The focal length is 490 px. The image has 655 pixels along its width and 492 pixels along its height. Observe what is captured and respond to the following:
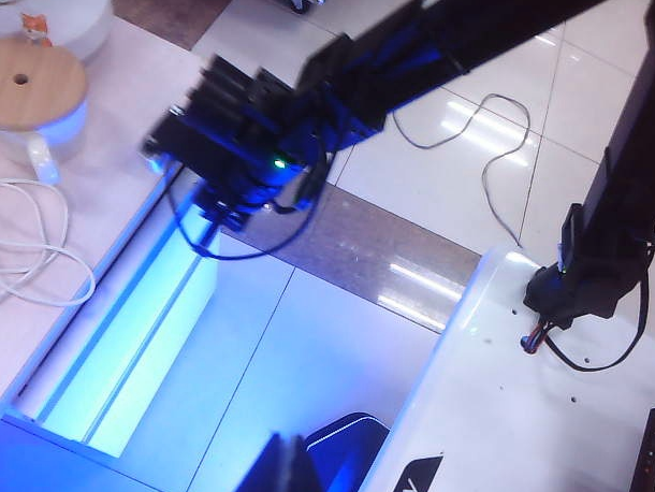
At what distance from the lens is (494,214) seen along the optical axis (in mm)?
1582

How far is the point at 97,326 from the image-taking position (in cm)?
45.4

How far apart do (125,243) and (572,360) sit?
48.5 centimetres

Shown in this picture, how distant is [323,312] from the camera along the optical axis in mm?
1290

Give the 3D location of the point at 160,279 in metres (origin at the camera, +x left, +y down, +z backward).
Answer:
(0.236, 0.048, -0.694)

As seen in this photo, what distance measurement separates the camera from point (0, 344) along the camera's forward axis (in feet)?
1.358

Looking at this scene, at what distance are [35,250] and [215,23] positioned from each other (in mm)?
1460

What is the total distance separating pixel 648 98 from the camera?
286 mm

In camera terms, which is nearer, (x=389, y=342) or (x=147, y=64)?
(x=147, y=64)

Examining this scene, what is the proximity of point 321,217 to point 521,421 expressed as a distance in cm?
99.1

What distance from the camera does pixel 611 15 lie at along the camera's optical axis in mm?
2286

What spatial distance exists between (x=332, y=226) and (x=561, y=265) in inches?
38.42

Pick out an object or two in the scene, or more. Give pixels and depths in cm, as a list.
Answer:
- tiled floor [433,193]: 155.7 cm

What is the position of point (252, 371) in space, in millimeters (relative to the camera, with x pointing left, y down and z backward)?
(181, 303, -1183)

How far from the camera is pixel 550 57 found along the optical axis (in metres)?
2.024

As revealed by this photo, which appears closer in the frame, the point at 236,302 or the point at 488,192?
the point at 236,302

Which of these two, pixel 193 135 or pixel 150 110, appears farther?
pixel 150 110

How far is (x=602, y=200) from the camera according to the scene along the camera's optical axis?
36.2 centimetres
